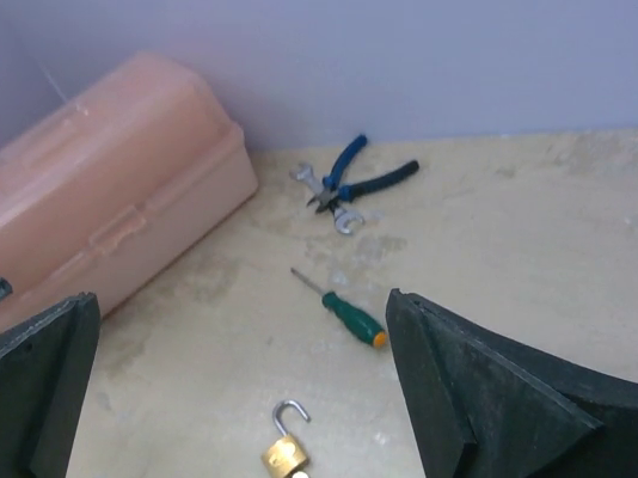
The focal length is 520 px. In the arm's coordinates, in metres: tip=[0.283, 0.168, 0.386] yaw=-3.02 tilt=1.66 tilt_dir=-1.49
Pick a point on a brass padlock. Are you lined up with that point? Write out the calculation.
Brass padlock: at (284, 447)
Spot straight below the gripper: below the picture
Error right in the picture ~ -0.119 m
Error up in the picture ~ 0.118 m
Picture right, in the arm's axes = (cos(yaw), sin(yaw)) = (cos(-3.02), sin(-3.02)) = (-0.993, -0.121)
Picture up, in the arm's axes = (-sin(yaw), cos(yaw)) = (0.121, -0.993)
Move = error right * picture right + error up * picture up = -0.119 * (-0.993, -0.121) + 0.118 * (0.121, -0.993) = (0.132, -0.103) m
Target = tip + move = (0.283, 0.168) + (0.132, -0.103) = (0.415, 0.065) m
Distance to move = sqrt(0.132**2 + (-0.103)**2) = 0.167 m
Lined up (within 0.02 m)? 0.167 >= 0.02, so no
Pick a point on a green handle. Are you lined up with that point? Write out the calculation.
Green handle: at (362, 325)
Spot straight below the gripper: below the picture
Error right in the picture ~ -0.023 m
Error up in the picture ~ 0.217 m
Picture right, in the arm's axes = (cos(yaw), sin(yaw)) = (cos(-3.02), sin(-3.02)) = (-0.993, -0.121)
Picture up, in the arm's axes = (-sin(yaw), cos(yaw)) = (0.121, -0.993)
Move = error right * picture right + error up * picture up = -0.023 * (-0.993, -0.121) + 0.217 * (0.121, -0.993) = (0.049, -0.213) m
Target = tip + move = (0.283, 0.168) + (0.049, -0.213) = (0.332, -0.045) m
Distance to move = sqrt(0.049**2 + (-0.213)**2) = 0.219 m
Lined up (within 0.02 m)? 0.219 >= 0.02, so no
